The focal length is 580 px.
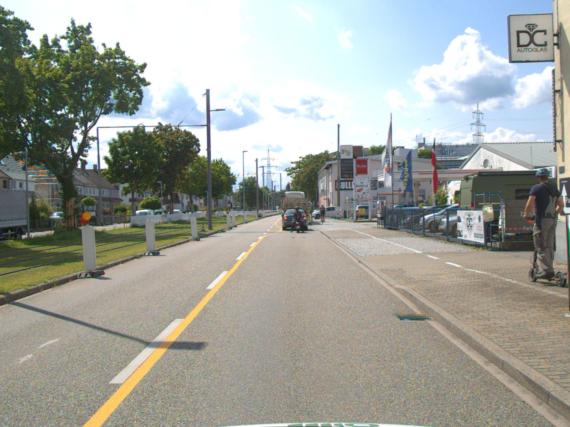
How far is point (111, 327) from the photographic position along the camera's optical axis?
7752 millimetres

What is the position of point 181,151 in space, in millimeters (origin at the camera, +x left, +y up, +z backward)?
(12862, 7387, -72298)

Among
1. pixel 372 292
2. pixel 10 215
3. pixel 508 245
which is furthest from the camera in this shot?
pixel 10 215

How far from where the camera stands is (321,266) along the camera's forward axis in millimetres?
15313

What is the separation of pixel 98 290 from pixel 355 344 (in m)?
6.65

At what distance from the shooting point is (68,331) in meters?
7.52

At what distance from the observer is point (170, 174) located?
72100 mm

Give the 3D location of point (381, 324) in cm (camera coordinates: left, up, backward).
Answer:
(-130, -144, -775)

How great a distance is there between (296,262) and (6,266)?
885cm

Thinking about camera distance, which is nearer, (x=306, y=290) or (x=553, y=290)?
(x=553, y=290)

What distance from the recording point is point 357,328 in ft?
24.5

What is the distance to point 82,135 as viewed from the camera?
38.7m

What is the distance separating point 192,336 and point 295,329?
4.45 feet

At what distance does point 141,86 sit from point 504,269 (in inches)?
1352

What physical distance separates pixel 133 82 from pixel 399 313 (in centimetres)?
3683

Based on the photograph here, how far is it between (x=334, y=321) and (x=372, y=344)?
1.37m

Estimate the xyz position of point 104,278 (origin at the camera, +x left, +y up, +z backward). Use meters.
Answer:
(4.29, -1.47, -13.87)

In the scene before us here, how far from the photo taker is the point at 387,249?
1976 cm

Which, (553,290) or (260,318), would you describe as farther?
(553,290)

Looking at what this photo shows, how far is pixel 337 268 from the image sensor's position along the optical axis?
1488cm

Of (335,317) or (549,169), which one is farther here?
(549,169)

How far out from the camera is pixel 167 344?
6600mm

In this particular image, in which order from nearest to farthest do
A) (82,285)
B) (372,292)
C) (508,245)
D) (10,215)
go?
(372,292) < (82,285) < (508,245) < (10,215)
